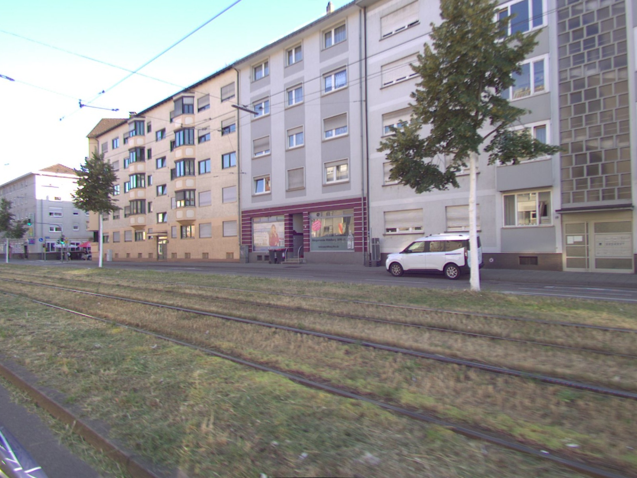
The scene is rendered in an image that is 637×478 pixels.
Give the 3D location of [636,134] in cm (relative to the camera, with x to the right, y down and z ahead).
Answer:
(1208, -383, 1515)

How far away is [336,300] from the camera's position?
9.35m

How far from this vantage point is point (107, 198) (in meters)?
25.8

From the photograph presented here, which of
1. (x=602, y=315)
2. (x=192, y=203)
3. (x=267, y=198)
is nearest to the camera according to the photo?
(x=602, y=315)

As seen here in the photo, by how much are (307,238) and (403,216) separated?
7.44 meters

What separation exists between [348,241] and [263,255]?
7.79 m

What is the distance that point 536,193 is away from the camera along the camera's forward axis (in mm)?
17464

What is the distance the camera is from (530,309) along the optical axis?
771 cm

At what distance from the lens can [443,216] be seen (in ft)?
66.8

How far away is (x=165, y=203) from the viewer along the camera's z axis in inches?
1563

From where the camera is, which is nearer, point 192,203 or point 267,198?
point 267,198

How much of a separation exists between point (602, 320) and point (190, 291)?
34.1 feet

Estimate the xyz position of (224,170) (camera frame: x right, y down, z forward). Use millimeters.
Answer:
(-7890, -5540, 33121)

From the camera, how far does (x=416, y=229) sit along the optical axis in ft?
71.5

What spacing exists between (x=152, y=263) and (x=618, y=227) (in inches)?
1535

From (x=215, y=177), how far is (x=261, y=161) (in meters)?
4.06

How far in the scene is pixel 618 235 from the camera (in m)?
15.6

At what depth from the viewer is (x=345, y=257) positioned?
2471 cm

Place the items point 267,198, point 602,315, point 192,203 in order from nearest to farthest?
point 602,315 → point 267,198 → point 192,203

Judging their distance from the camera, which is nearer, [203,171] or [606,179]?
[606,179]

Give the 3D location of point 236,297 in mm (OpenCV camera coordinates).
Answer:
(-2170, 1500, 10497)

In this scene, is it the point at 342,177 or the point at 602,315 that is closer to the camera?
the point at 602,315

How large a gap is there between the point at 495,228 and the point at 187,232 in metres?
27.7
